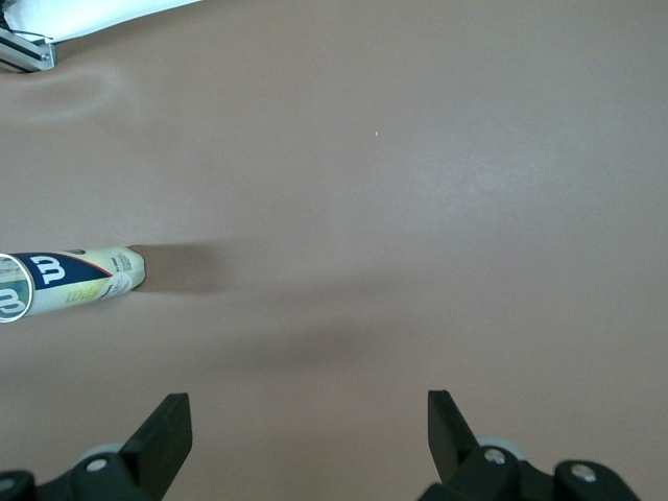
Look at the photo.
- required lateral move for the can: left
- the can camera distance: 17.4 inches
